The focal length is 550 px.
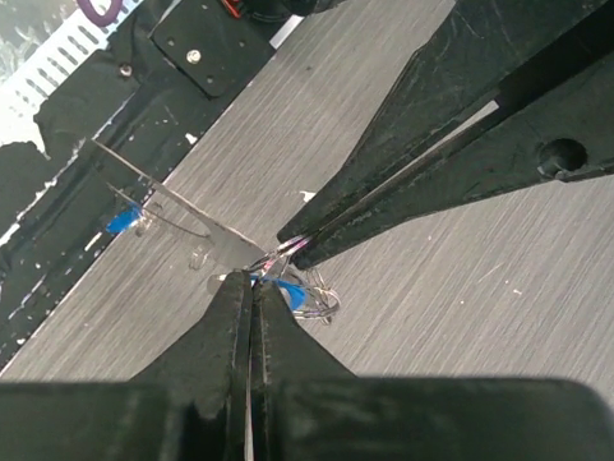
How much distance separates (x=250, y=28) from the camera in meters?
0.433

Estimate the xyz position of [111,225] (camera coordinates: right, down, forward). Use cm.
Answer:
(-14.7, -0.4, 40.5)

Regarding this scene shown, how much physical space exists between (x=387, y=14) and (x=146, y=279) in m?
0.310

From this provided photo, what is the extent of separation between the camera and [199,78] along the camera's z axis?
16.56 inches

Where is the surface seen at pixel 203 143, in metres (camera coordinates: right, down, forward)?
(-0.082, -0.069, 0.432)

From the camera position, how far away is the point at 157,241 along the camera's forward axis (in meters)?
0.421

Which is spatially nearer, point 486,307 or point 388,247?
point 388,247

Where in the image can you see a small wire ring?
(319, 303)

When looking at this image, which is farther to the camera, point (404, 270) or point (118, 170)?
point (404, 270)

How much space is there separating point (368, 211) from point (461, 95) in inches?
1.46

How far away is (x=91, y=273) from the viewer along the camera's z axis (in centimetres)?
40.2

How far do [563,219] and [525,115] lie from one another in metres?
0.524

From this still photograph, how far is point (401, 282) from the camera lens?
0.512 metres

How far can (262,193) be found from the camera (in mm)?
453

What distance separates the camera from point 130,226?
400 mm

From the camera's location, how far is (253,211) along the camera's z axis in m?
0.451

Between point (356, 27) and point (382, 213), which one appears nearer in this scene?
point (382, 213)

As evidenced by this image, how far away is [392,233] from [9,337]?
32.4 centimetres
